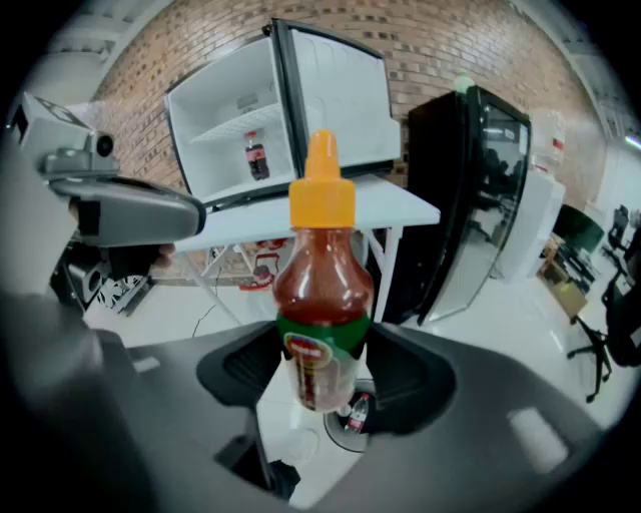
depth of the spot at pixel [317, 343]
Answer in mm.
The spot at pixel [317, 343] sits about 53 mm away.
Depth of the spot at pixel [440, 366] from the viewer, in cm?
3.0 cm or so.
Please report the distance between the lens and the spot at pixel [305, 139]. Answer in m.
Approximately 0.298 m.
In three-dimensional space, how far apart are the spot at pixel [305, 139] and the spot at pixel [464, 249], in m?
Approximately 0.614 m.
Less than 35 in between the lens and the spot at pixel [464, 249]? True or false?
True
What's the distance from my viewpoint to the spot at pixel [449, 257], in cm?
47.5 cm.
